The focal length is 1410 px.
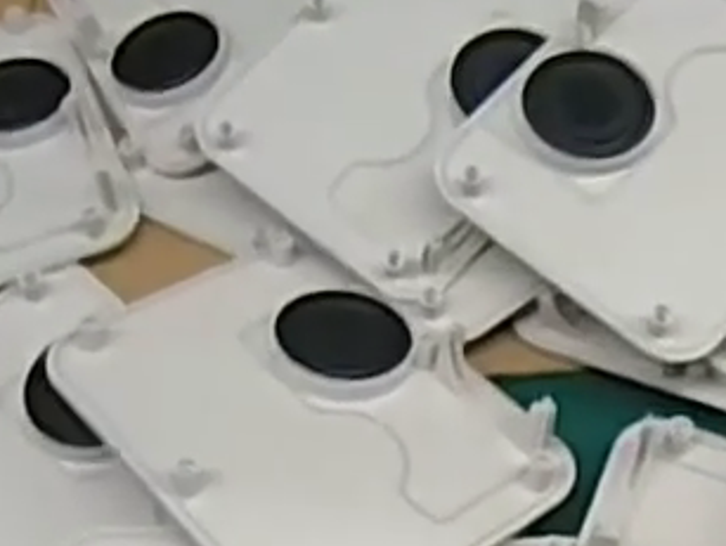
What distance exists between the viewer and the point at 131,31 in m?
0.504

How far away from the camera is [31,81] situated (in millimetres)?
496

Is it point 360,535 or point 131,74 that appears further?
point 131,74

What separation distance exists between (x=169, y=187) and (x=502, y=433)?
14.7 centimetres

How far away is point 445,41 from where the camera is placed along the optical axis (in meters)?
0.451

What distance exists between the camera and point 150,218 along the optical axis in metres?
0.464

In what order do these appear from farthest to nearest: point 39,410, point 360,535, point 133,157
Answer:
point 133,157, point 39,410, point 360,535

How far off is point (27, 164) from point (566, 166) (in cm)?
18.1

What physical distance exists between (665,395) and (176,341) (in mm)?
142

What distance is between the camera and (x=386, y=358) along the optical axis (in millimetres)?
408

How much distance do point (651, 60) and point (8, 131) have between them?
21.5 cm

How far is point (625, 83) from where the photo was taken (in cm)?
41.8

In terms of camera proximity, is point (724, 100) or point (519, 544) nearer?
point (519, 544)

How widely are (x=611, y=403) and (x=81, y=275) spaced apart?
0.168 meters

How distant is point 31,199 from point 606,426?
199 mm

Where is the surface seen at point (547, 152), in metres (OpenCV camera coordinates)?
(0.054, -0.035, 0.412)

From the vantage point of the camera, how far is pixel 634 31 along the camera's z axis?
42.7 cm

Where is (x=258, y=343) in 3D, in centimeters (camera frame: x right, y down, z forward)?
(-3.0, 2.0, 41.0)

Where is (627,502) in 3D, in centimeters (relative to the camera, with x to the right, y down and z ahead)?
(7.1, 6.1, 38.2)

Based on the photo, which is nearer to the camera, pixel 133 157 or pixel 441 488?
pixel 441 488

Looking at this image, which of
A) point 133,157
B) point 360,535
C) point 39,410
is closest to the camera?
point 360,535

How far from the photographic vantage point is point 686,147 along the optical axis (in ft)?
1.348

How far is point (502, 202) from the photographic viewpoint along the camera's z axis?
16.04 inches
